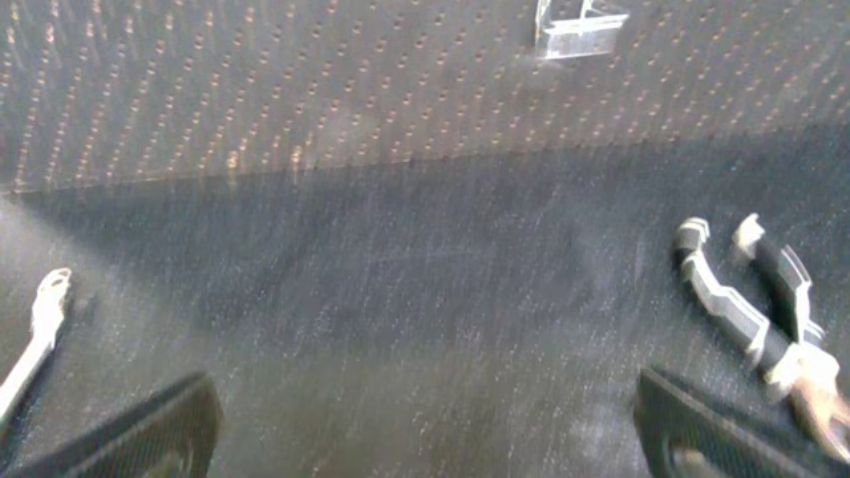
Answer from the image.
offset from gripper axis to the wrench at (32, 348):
left by 24.4 cm, down by 10.2 cm
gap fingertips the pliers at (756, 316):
22.3 cm
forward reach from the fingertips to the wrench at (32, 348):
11.8 cm
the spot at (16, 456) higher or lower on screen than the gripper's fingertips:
lower
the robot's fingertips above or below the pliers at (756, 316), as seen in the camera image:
below
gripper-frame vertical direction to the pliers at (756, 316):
down
